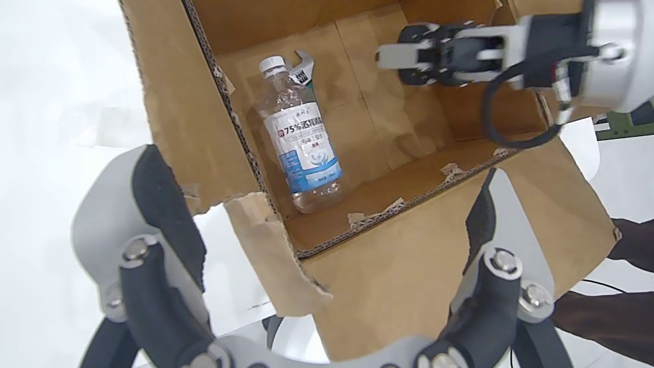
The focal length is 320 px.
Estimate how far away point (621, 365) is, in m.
1.40
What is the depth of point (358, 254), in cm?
25.4
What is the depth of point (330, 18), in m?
0.42
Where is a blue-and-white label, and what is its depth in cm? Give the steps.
Position in the image: (299, 137)
Edge pixels: (289, 108), (318, 186)
Size in the image = √((318 − 289)² + (186 − 108)²) = 83 px
True size ≈ 9.1 cm
Distance = focal length × true size / size in the image = 320 × 9.1 / 83 = 35.1 cm
